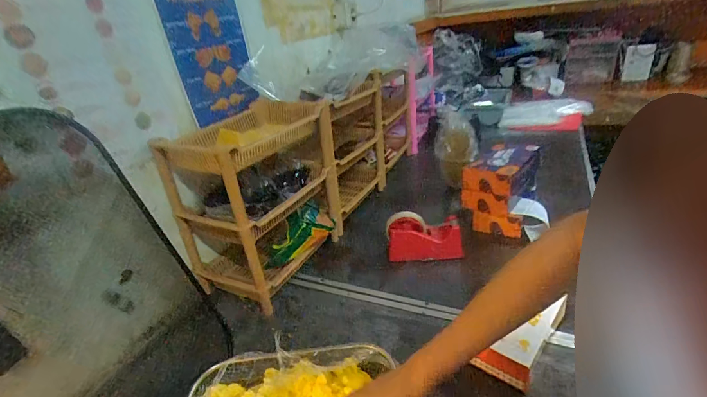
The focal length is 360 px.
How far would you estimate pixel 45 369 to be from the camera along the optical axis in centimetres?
54.2

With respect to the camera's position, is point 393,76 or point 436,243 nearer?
point 436,243

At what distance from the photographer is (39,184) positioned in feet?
1.683

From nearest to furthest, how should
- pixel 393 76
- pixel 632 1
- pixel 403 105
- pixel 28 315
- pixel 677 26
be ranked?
pixel 28 315 < pixel 393 76 < pixel 403 105 < pixel 677 26 < pixel 632 1

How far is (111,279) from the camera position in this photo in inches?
23.95

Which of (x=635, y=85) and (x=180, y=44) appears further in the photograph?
(x=635, y=85)

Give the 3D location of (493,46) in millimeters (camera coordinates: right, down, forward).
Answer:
(712, -774, 1858)

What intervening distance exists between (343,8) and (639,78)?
151.7 centimetres

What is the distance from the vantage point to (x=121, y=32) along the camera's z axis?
0.580 meters

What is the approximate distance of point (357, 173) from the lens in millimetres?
1127

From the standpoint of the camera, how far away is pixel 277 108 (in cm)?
86.4

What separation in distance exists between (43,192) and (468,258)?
0.759m

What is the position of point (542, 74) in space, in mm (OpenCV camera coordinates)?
(937, -615, 1812)

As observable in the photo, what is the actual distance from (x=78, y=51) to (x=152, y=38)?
0.410 ft

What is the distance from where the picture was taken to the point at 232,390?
1.709 ft

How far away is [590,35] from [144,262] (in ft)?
7.222

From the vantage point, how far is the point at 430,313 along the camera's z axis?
0.662m

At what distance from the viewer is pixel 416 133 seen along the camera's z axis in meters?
1.492

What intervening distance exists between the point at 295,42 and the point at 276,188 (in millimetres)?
477

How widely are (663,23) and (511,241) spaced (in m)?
1.561

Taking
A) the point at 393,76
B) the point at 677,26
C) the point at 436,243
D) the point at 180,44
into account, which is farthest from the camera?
the point at 677,26

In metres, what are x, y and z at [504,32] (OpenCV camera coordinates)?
(0.771, -0.846, 1.858)

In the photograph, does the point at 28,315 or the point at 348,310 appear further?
the point at 348,310
